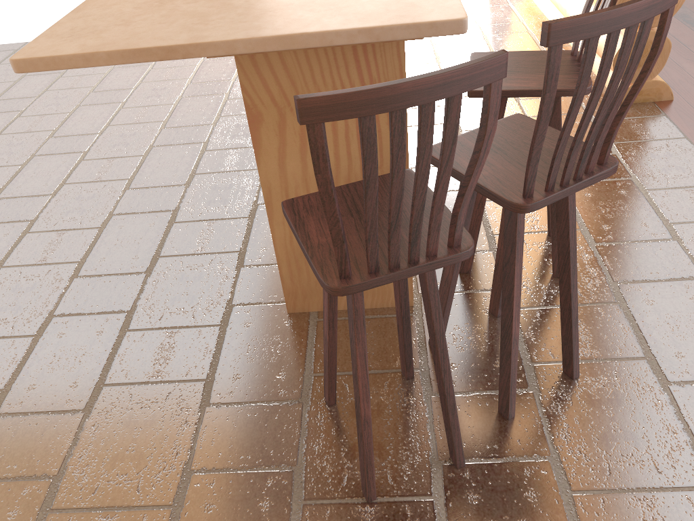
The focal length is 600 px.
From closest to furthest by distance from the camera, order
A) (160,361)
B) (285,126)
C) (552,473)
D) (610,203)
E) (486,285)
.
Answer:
(552,473) → (285,126) → (160,361) → (486,285) → (610,203)

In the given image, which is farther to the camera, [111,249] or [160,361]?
[111,249]

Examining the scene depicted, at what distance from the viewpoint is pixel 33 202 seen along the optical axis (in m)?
3.54

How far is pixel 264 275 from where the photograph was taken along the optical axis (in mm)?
2787

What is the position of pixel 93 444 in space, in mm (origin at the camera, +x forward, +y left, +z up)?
(2116, 894, -648)

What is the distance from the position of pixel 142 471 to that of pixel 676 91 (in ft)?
12.6

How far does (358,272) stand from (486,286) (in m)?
1.34

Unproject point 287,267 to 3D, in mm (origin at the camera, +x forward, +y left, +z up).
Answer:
(2414, 238, -29)

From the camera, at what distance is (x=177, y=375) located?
2.34 metres

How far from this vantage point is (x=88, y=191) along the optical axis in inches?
141

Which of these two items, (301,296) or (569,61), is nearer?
(569,61)

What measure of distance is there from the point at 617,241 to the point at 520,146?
4.05ft

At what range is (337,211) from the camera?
1.20m

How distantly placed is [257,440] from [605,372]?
126cm

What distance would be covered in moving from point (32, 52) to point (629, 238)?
246cm

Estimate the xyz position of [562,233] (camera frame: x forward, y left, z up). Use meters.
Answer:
(1.84, -0.66, 0.08)

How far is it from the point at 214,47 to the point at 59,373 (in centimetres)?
156

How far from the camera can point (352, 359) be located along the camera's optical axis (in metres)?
1.62

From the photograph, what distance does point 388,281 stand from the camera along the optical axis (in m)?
1.37

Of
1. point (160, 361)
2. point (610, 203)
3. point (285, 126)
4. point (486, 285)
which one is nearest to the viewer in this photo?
point (285, 126)

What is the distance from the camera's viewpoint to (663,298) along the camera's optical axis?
243cm

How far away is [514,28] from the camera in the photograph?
204 inches

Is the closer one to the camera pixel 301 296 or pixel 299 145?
pixel 299 145
